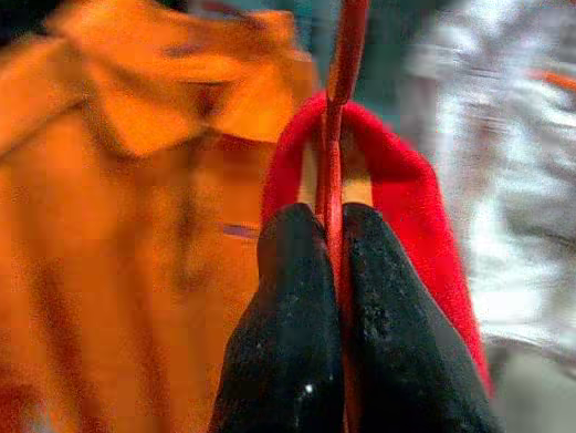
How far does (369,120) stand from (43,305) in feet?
0.779

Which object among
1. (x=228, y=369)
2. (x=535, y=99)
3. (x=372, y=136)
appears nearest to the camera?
(x=228, y=369)

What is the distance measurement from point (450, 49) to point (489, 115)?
0.081m

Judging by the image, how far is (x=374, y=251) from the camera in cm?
7.4

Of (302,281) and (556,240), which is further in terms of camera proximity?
(556,240)

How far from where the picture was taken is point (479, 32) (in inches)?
17.49

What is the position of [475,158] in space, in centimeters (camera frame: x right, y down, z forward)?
(20.3, -6.2, 47.8)

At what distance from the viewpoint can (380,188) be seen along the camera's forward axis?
130mm

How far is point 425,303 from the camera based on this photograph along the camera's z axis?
0.066 meters

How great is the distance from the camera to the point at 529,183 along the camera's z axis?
1.569 feet

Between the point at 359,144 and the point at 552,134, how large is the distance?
0.415 metres

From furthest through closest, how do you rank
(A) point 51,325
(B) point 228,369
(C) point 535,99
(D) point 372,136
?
(C) point 535,99 → (A) point 51,325 → (D) point 372,136 → (B) point 228,369

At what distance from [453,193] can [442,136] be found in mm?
64

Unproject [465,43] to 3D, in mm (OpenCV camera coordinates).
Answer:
(184, -178, 452)

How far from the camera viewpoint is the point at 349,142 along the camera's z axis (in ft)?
0.410

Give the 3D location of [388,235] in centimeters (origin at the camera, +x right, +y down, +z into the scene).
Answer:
(1.8, 0.3, 7.8)

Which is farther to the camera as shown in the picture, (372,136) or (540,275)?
(540,275)

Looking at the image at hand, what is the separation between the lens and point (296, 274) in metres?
0.070

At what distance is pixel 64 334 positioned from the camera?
0.935 feet

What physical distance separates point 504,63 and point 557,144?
99mm

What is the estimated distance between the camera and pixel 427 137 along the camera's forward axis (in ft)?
1.597

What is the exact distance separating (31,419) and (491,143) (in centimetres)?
46.6

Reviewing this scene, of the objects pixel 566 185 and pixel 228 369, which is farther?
pixel 566 185
